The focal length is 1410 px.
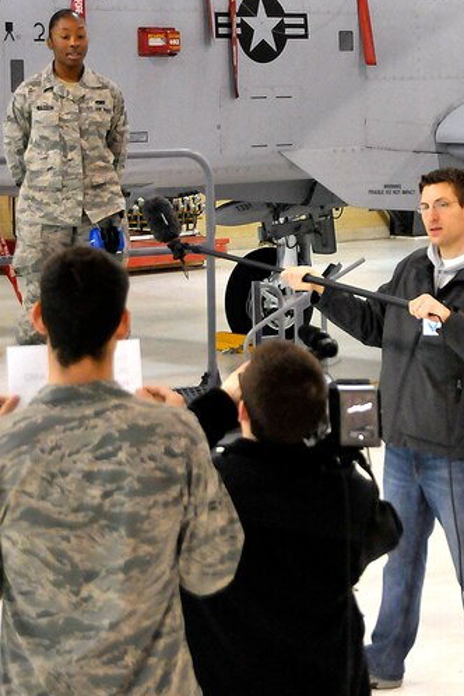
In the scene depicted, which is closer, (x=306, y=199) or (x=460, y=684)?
(x=460, y=684)

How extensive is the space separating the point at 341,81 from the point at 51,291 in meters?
7.44

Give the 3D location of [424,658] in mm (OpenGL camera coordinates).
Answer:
(693, -1123, -5103)

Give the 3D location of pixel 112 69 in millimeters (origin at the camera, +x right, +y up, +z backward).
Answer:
(-714, 1666, -8425)

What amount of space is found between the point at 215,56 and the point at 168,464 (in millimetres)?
6898

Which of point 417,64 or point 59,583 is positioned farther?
point 417,64

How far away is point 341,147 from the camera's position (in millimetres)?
9524

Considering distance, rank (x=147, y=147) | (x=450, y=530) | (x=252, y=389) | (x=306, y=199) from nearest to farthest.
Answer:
(x=252, y=389), (x=450, y=530), (x=147, y=147), (x=306, y=199)

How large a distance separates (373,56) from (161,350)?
140 inches

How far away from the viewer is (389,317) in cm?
439

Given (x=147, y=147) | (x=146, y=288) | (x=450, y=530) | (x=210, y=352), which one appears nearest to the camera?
(x=450, y=530)

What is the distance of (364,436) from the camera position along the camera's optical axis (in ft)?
9.13

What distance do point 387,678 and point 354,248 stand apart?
1758 cm

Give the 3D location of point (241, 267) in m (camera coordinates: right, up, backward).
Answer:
(0.08, 0.69, -12.15)

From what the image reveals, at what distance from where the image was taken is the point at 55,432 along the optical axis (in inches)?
86.0

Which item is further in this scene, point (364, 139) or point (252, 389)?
point (364, 139)

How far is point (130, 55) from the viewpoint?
846 centimetres

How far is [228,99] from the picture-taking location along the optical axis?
891cm

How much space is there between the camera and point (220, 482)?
2313 mm

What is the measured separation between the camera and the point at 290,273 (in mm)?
4115

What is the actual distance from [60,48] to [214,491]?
164 inches

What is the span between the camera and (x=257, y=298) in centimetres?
1001

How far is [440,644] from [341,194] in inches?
187
